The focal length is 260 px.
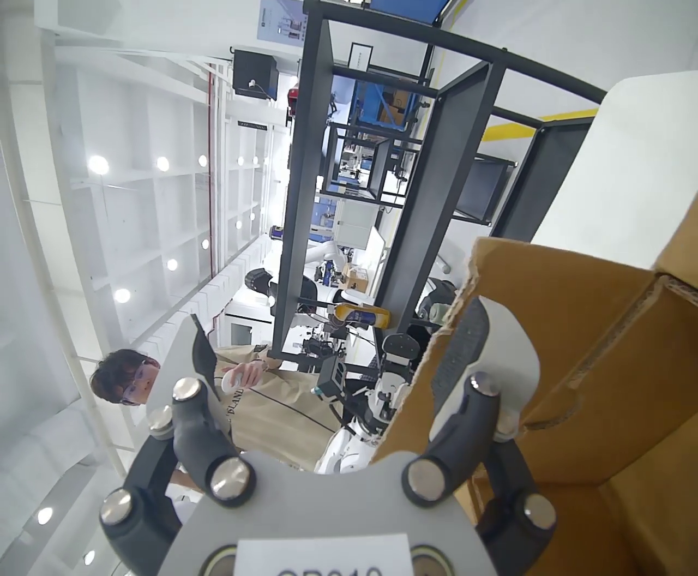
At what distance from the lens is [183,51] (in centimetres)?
302.5

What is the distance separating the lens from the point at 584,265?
135mm

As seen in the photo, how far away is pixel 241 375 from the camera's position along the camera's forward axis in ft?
2.911

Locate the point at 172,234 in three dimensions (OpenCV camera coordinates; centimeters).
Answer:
(-316.3, -97.0, 479.7)

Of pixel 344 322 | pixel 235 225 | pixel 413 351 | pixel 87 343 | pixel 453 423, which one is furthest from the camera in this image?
pixel 235 225

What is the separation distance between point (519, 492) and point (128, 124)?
540.4cm

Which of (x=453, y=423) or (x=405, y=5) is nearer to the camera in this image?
(x=453, y=423)

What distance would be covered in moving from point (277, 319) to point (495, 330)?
2.133 ft

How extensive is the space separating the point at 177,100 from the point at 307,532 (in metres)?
5.956

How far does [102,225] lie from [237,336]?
8.808ft

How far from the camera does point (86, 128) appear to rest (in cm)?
310.4

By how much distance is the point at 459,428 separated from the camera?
6.3cm

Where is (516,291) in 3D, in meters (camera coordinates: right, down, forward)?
(0.100, 0.002, 0.148)

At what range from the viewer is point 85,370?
3.719m

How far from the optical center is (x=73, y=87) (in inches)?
113.31

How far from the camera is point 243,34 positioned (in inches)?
115.37

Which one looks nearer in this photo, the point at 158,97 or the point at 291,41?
the point at 291,41

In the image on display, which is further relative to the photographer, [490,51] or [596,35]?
[596,35]

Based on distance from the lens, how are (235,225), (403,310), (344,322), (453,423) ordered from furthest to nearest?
(235,225) > (344,322) > (403,310) > (453,423)

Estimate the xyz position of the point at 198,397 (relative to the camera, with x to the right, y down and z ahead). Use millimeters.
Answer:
(-41, 31, 74)

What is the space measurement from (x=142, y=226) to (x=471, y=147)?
5.180 metres

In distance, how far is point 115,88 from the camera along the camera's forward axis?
3303 mm

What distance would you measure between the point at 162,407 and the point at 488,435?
90 millimetres
